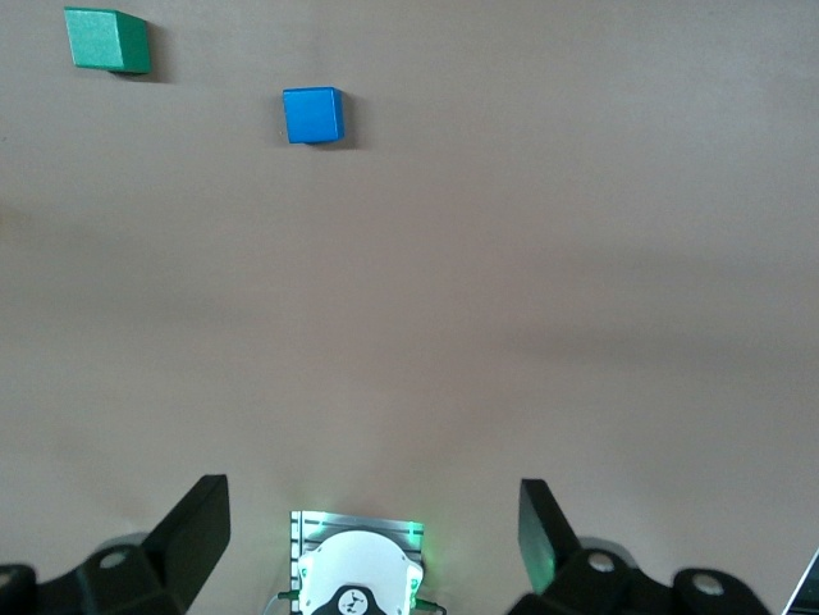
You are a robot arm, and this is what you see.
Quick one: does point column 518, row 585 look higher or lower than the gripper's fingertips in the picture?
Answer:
Lower.
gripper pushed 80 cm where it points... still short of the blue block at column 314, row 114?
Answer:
Nope.
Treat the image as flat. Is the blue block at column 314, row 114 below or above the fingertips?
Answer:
Above.
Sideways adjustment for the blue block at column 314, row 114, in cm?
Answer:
Left: 8.1 cm.
